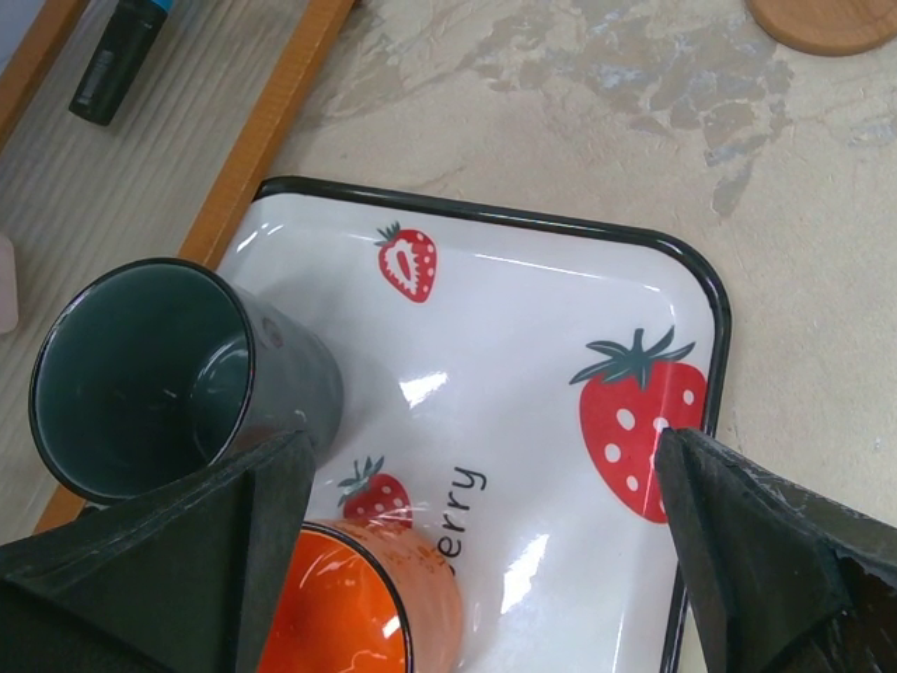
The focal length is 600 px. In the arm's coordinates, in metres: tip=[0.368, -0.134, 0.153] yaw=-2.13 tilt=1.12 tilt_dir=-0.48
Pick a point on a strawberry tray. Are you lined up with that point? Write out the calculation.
Strawberry tray: pixel (523, 328)
Going straight down, the gripper lands at: (543, 477)
Offset right in the image: about -0.009 m
Offset up in the image: about 0.070 m
Image right, in the arm's axes = (cos(yaw), sin(yaw)) = (cos(-2.13), sin(-2.13)) = (-0.531, -0.848)
Image up, in the arm's axes = (-sin(yaw), cos(yaw)) = (0.848, -0.531)
Move = offset right * image right + offset up * image up = -0.009 * (-0.531, -0.848) + 0.070 * (0.848, -0.531) = (0.064, -0.030) m
Target = tip + move = (0.368, -0.134) + (0.064, -0.030) = (0.432, -0.164) m
Distance to move = sqrt(0.064^2 + (-0.030)^2) = 0.071 m
Lined up (within 0.02 m)? 0.071 >= 0.02, so no
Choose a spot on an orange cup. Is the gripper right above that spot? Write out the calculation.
Orange cup: pixel (370, 610)
Going straight down, the gripper lands at: (543, 477)
Offset right in the image: about -0.077 m
Offset up in the image: about -0.058 m
Image right, in the arm's axes = (cos(yaw), sin(yaw)) = (cos(-2.13), sin(-2.13)) = (-0.531, -0.848)
Image up, in the arm's axes = (-sin(yaw), cos(yaw)) = (0.848, -0.531)
Move = offset right * image right + offset up * image up = -0.077 * (-0.531, -0.848) + (-0.058) * (0.848, -0.531) = (-0.008, 0.096) m
Target = tip + move = (0.368, -0.134) + (-0.008, 0.096) = (0.360, -0.038) m
Distance to move = sqrt((-0.008)^2 + 0.096^2) = 0.096 m
Lined up (within 0.02 m)? 0.096 >= 0.02, so no
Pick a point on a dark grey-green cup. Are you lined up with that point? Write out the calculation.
Dark grey-green cup: pixel (180, 372)
Going straight down, the gripper lands at: (543, 477)
Offset right in the image: about -0.170 m
Offset up in the image: about 0.047 m
Image right, in the arm's axes = (cos(yaw), sin(yaw)) = (cos(-2.13), sin(-2.13)) = (-0.531, -0.848)
Image up, in the arm's axes = (-sin(yaw), cos(yaw)) = (0.848, -0.531)
Move = offset right * image right + offset up * image up = -0.170 * (-0.531, -0.848) + 0.047 * (0.848, -0.531) = (0.130, 0.119) m
Target = tip + move = (0.368, -0.134) + (0.130, 0.119) = (0.498, -0.015) m
Distance to move = sqrt(0.130^2 + 0.119^2) = 0.176 m
Lined up (within 0.02 m)? 0.176 >= 0.02, so no
